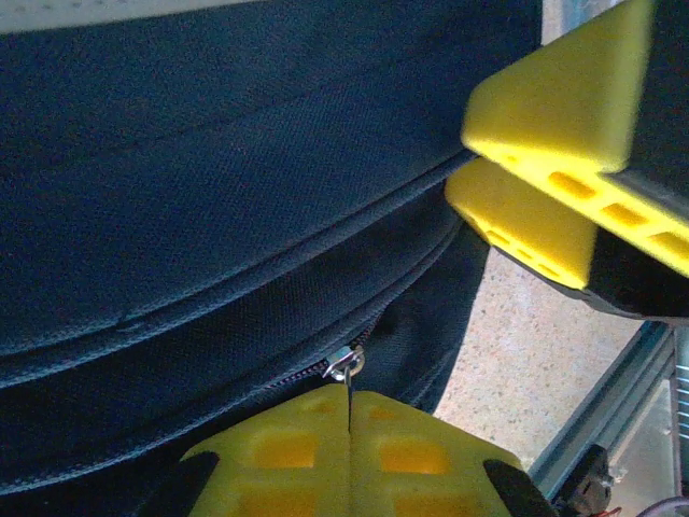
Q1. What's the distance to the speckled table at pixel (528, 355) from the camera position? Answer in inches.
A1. 12.3 inches

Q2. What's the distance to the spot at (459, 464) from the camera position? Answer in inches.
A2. 2.4 inches

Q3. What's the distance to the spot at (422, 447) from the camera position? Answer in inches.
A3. 2.8 inches

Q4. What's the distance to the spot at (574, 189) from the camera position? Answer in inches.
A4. 3.6 inches

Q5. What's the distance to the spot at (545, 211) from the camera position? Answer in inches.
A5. 5.9 inches

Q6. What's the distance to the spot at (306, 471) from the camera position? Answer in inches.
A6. 2.4 inches

